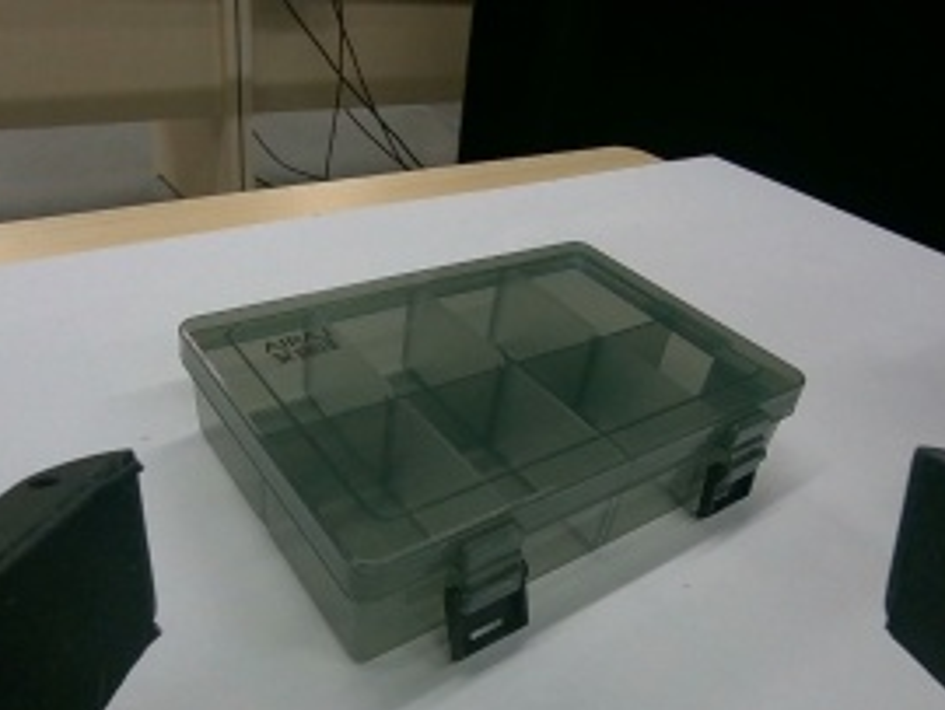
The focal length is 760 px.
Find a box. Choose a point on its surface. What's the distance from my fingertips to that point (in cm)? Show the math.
Where the fingertips would meet: pixel (523, 470), depth ≈ 11.4 cm
Box: pixel (488, 421), depth ≈ 28.9 cm
Ahead = object depth - fingertip depth = 28.9 - 11.4 = 17.5 cm
Right of the fingertips ≈ 0.2 cm
Down from the fingertips ≈ -0.7 cm
Distance = √(ahead² + right² + down²) = √(17.5² + 0.2² + (-0.7)²) = 17.5 cm
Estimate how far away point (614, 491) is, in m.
0.244
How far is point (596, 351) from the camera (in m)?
0.305
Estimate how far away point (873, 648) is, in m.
0.252
